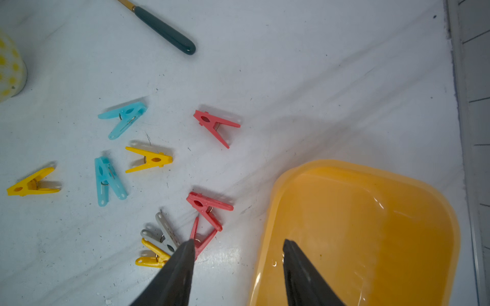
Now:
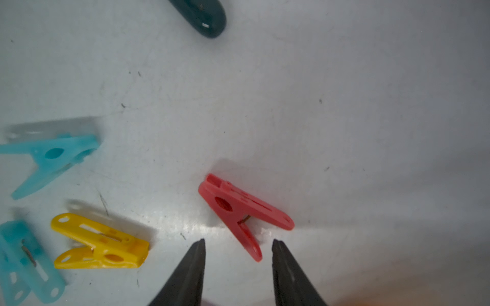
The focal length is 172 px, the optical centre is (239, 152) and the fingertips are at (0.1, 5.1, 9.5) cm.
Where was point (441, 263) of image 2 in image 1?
[323, 137]
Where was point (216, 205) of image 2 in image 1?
[202, 120]
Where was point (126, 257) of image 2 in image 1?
[162, 158]
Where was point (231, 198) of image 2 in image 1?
[208, 115]
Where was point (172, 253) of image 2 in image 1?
[184, 160]
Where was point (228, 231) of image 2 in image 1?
[211, 137]
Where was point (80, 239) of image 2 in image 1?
[139, 152]
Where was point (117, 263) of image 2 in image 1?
[158, 162]
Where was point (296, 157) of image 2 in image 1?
[236, 96]
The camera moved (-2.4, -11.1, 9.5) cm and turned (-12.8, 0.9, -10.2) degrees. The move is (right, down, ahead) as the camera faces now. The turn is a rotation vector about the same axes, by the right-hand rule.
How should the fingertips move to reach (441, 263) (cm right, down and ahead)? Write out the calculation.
Match in image 1: (323, 137)
Lens distortion: small
Without the rotation = (323, 137) rotated by (12.8, -0.9, 10.2) degrees = (327, 113)
Disparity in y = 113 - 263 = -150 px
Pixels from centre = 113 - 152 = -39 px
Depth = (focal length · move down - pixels from centre · move ahead) / disparity = (172 · (-11.1) - (-39) · 9.5) / (-150) = (-1909.2 - (-370.5)) / (-150) = -1538.7 / (-150) = 10.3 cm
Right of the camera ≈ 12.1 cm
Down from the camera ≈ 6.2 cm
Offset = (right, down, depth) - fingertips = (12.1, 6.2, 10.3) - (0.1, 5.1, 9.5) = (12.0, 1.1, 0.8) cm
Between the fingers? no
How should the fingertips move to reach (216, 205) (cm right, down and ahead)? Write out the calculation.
Match in image 1: (202, 120)
Lens distortion: small
Without the rotation = (202, 120) rotated by (12.8, -0.9, 10.2) degrees = (207, 71)
Disparity in y = 71 - 205 = -134 px
Pixels from centre = 71 - 152 = -81 px
Depth = (focal length · move down - pixels from centre · move ahead) / disparity = (172 · (-11.1) - (-81) · 9.5) / (-134) = (-1909.2 - (-769.5)) / (-134) = -1139.7 / (-134) = 8.5 cm
Right of the camera ≈ -1.1 cm
Down from the camera ≈ 2.4 cm
Offset = (right, down, depth) - fingertips = (-1.1, 2.4, 8.5) - (0.1, 5.1, 9.5) = (-1.2, -2.7, -1.0) cm
Between the fingers? no
